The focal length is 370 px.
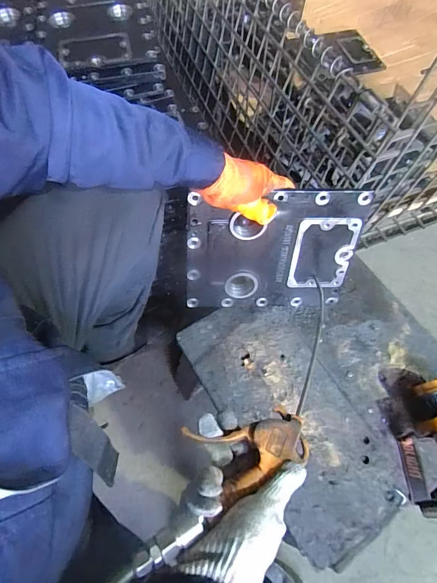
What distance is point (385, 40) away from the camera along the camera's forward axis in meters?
1.181

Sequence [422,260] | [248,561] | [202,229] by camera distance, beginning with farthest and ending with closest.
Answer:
[422,260]
[202,229]
[248,561]

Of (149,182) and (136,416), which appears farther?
(136,416)

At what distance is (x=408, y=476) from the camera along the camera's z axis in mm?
554

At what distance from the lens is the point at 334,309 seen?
64.4cm

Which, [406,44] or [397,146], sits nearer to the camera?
[397,146]

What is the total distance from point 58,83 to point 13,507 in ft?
0.974

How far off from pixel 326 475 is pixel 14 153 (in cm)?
53.8

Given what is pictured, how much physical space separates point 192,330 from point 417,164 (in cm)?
50.4

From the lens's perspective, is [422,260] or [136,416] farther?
[422,260]

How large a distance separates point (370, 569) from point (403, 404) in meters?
0.387

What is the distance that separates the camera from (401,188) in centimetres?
76.1

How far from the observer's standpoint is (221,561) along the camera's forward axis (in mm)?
316

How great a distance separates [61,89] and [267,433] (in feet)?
1.242

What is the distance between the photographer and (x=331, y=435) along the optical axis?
1.856ft

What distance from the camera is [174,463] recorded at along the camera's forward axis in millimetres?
805

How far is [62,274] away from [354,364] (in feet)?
1.500

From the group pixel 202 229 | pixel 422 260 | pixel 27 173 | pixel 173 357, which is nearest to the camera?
pixel 27 173

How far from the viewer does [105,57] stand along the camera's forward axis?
23.92 inches

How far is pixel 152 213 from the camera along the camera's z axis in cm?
45.0

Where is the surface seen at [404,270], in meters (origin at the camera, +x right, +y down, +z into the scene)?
(0.496, -0.064, 1.046)

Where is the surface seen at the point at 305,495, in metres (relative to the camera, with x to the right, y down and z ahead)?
(0.110, 0.265, 0.529)

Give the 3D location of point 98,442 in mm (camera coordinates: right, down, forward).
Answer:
(-109, 134, 342)
